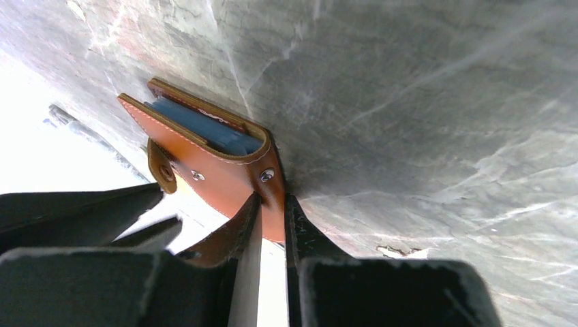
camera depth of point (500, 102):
5.1cm
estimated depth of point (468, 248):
9.7cm
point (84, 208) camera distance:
14.7cm
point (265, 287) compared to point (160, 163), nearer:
Point (160, 163)
